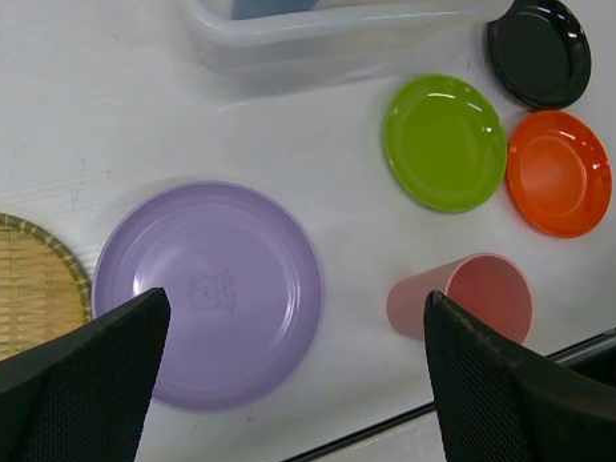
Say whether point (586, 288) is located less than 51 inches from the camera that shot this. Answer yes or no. yes
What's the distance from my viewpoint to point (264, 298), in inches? 19.1 inches
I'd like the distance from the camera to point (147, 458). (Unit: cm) 43.8 centimeters
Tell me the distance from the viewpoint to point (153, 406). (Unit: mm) 446 millimeters
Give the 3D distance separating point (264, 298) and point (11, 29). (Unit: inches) 12.7 inches
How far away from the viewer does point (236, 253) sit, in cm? 48.4 centimeters
